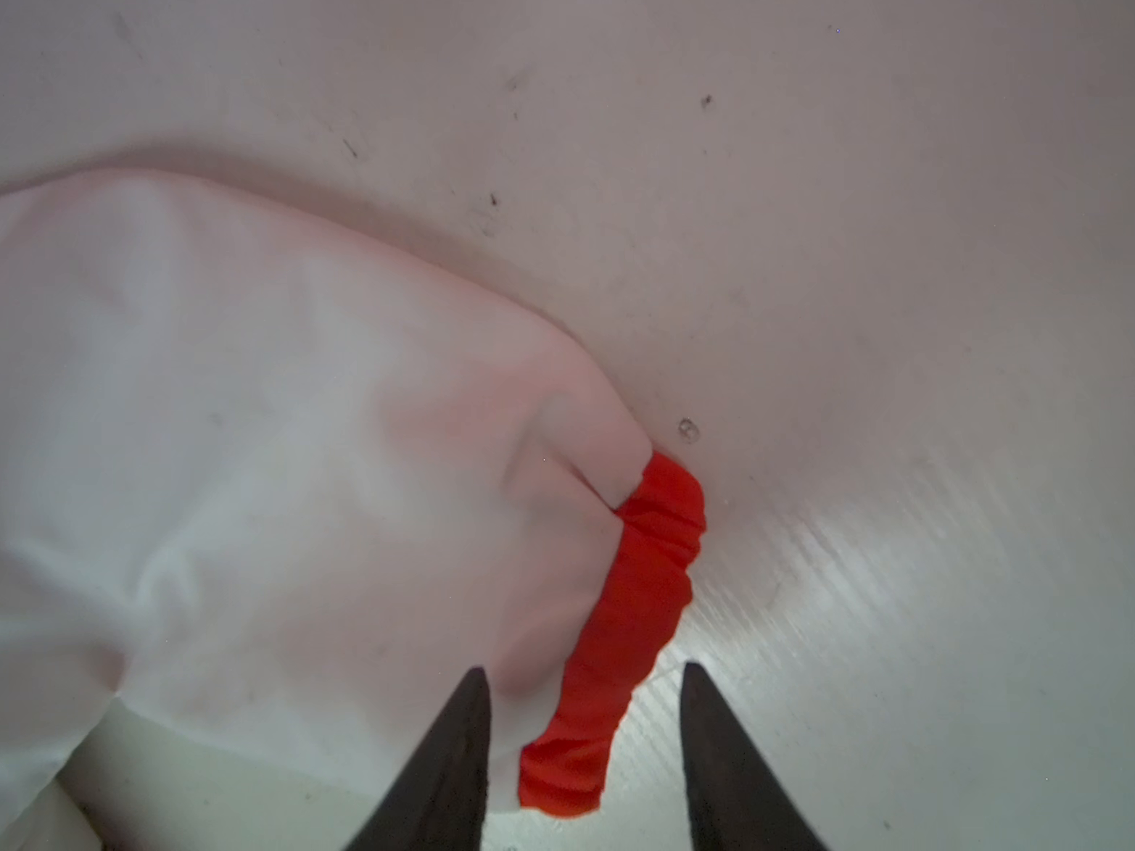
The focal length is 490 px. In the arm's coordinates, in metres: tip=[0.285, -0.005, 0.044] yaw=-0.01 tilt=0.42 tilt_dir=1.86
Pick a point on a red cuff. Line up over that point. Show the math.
Red cuff: pixel (631, 607)
Spot straight below the gripper: (607, 641)
Offset right in the picture ≈ 0.005 m
Offset up in the picture ≈ 0.008 m
Picture right, in the arm's axes = (cos(yaw), sin(yaw)) = (cos(-0.01), sin(-0.01)) = (1.000, -0.010)
Picture up, in the arm's axes = (-sin(yaw), cos(yaw)) = (0.010, 1.000)
Move = offset right × picture right + offset up × picture up = 0.005 × (1.000, -0.010) + 0.008 × (0.010, 1.000) = (0.005, 0.008) m
Target = tip + move = (0.285, -0.005) + (0.005, 0.008) = (0.290, 0.003) m
Distance to move = √(0.005² + 0.008²) = 0.009 m
Lined up before the move (within 0.02 m)? 0.009 < 0.02, so yes
